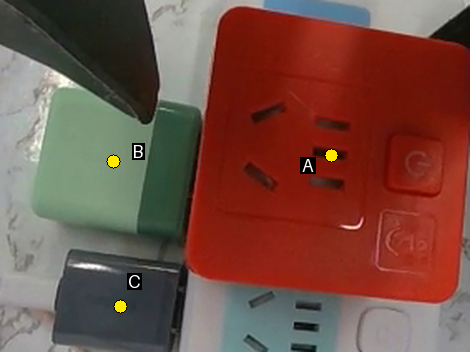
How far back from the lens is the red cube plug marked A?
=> 13.9 cm
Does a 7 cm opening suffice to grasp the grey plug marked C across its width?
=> Yes
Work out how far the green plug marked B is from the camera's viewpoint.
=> 19.0 cm
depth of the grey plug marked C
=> 18.6 cm
